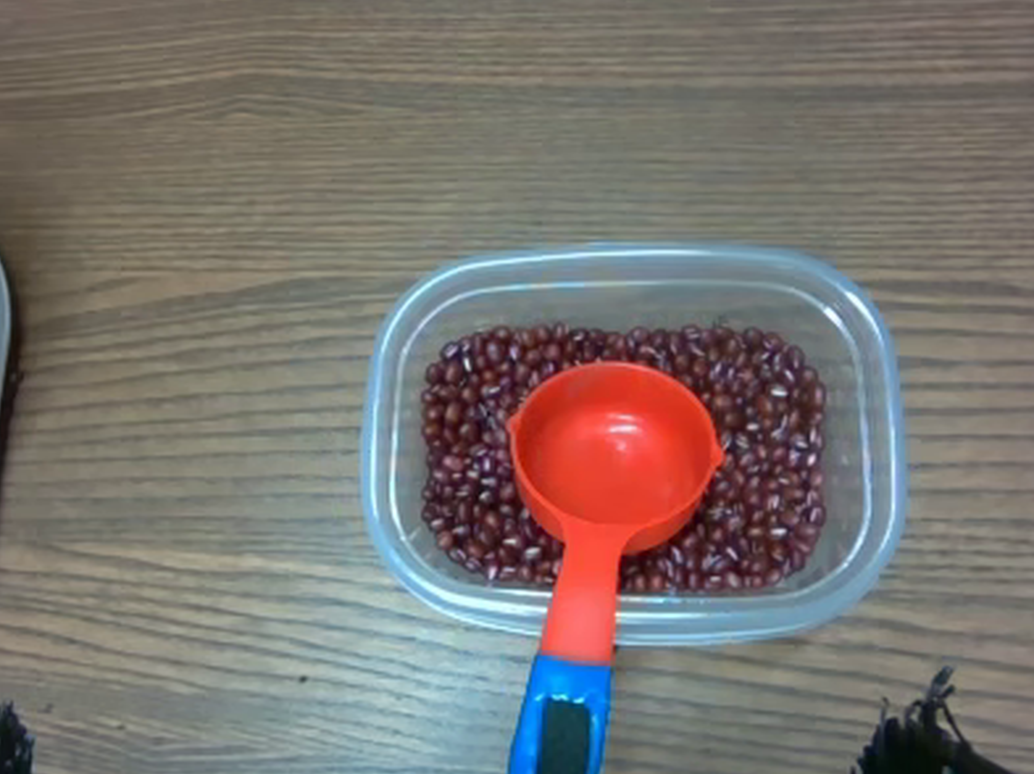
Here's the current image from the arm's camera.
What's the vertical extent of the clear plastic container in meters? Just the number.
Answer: 0.076
